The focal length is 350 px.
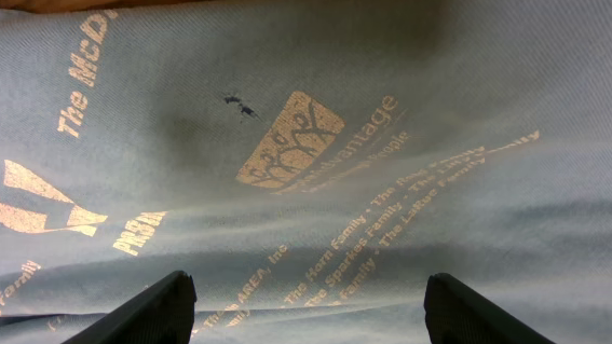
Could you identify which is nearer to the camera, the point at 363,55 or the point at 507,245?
the point at 363,55

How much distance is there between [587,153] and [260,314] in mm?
159

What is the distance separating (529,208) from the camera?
0.150 meters

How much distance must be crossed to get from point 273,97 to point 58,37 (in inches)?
2.34

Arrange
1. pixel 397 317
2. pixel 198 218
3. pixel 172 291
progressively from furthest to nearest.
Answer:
pixel 397 317 → pixel 198 218 → pixel 172 291

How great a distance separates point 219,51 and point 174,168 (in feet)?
0.155

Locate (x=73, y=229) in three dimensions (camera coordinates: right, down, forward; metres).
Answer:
(-0.105, 0.026, 0.159)

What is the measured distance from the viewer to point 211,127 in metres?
0.105

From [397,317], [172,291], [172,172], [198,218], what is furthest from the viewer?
[397,317]

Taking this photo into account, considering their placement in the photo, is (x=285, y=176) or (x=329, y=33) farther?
(x=285, y=176)

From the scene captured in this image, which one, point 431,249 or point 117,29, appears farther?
point 431,249

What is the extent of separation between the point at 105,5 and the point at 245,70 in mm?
58

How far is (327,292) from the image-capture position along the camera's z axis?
0.542ft

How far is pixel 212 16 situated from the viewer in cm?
8.5

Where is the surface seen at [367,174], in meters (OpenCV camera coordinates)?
(0.024, 0.001, 0.136)

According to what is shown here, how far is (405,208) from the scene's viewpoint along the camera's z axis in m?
0.154

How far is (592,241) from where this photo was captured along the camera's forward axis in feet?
0.513

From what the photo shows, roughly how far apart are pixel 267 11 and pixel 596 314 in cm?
22.7

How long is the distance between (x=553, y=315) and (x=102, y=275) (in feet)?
0.787

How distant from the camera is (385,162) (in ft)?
0.400

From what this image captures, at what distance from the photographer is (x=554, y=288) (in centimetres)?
17.6

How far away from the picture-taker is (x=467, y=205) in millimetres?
151

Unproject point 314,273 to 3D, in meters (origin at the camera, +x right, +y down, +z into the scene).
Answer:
(0.004, 0.048, 0.166)
